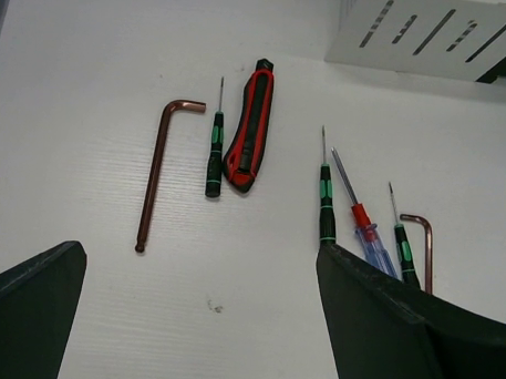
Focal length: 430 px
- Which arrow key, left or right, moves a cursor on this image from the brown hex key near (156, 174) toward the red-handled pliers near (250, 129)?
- Right
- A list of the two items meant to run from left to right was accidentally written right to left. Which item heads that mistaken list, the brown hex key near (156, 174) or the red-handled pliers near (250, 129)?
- The red-handled pliers
